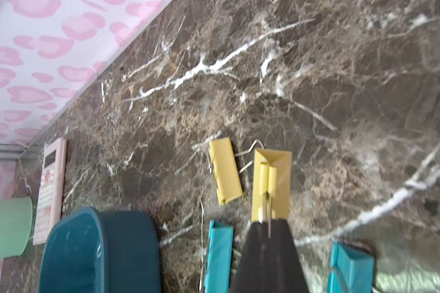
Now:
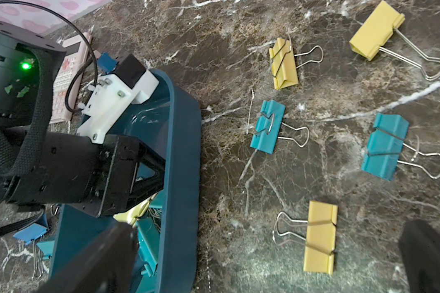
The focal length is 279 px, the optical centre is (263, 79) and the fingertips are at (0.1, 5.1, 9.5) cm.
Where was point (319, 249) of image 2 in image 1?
out of view
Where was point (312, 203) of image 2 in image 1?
out of view
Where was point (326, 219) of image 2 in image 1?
out of view
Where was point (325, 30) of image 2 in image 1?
[262, 117]
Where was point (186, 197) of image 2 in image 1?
out of view
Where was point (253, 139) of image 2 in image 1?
[205, 275]
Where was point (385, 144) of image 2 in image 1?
out of view
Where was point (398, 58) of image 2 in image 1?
[348, 153]
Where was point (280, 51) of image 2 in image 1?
[215, 158]
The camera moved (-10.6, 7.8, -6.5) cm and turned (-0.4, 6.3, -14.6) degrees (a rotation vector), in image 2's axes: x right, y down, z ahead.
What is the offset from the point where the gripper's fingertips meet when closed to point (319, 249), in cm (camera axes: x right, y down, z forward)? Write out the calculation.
In image 1: out of view, so can't triangulate
Depth by eye ≈ 23.5 cm
Right of the camera ≈ 4.7 cm
Down from the camera ≈ 13.4 cm
Offset = (right, down, depth) - fingertips = (4.7, 13.4, 23.5) - (0.1, 5.1, 9.5) = (4.6, 8.3, 14.0) cm
Between the fingers? no
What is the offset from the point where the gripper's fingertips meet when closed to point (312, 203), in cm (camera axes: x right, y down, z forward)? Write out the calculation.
In image 1: out of view, so can't triangulate
Depth by eye ≈ 24.3 cm
Right of the camera ≈ 4.2 cm
Down from the camera ≈ 10.1 cm
Offset = (right, down, depth) - fingertips = (4.2, 10.1, 24.3) - (0.1, 5.1, 9.5) = (4.1, 5.0, 14.8) cm
Between the fingers? no
